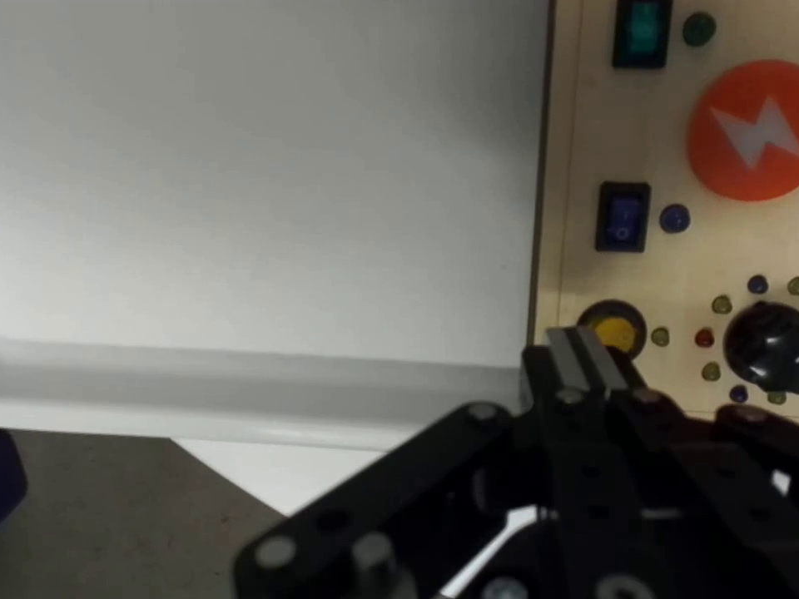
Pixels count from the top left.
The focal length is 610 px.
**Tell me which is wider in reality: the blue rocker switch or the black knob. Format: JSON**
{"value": "black knob"}

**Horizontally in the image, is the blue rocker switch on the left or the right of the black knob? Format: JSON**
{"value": "left"}

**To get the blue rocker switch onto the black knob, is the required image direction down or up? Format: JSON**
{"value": "down"}

